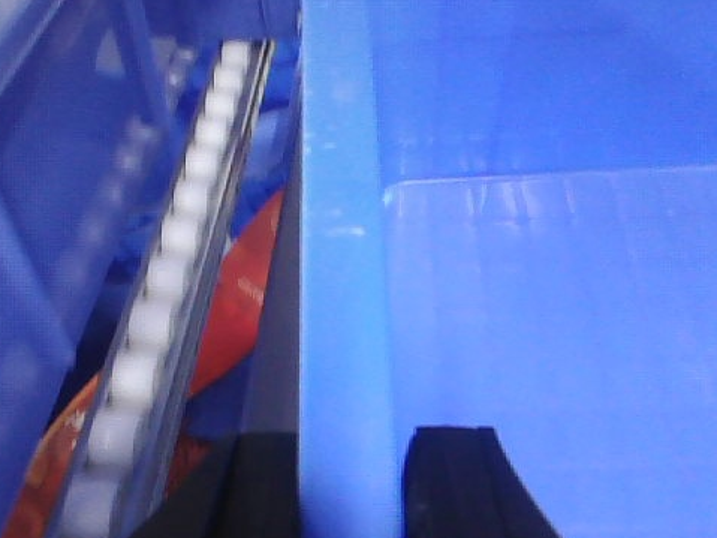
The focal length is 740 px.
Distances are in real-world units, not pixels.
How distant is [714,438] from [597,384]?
0.149 ft

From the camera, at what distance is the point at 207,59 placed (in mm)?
586

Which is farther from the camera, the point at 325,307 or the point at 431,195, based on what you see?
the point at 431,195

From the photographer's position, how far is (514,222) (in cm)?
33.2

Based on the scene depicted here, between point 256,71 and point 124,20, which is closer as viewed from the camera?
point 124,20

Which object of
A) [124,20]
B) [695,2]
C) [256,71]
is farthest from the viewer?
[256,71]

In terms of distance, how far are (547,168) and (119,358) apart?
240mm

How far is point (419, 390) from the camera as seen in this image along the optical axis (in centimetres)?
29.7

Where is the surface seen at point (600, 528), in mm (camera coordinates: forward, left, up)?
(260, -83, -89)

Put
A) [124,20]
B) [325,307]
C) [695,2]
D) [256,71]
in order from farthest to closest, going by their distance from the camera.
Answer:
1. [256,71]
2. [124,20]
3. [695,2]
4. [325,307]

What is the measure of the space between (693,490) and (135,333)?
0.283 metres

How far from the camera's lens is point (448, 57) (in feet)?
0.946

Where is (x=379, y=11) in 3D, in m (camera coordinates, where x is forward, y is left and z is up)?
(0.267, -0.007, 0.093)

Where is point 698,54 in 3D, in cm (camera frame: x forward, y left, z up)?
(28.7, -12.9, 8.2)

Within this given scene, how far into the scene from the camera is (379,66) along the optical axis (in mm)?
301

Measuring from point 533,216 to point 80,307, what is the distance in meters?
0.221

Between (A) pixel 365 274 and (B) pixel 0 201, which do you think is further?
(B) pixel 0 201

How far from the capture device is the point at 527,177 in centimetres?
34.6

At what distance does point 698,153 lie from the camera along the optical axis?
0.331 metres

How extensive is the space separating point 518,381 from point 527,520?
20.8 centimetres

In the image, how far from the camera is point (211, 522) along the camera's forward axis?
0.088 m

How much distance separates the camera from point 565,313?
307 millimetres

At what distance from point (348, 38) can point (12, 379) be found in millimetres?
212
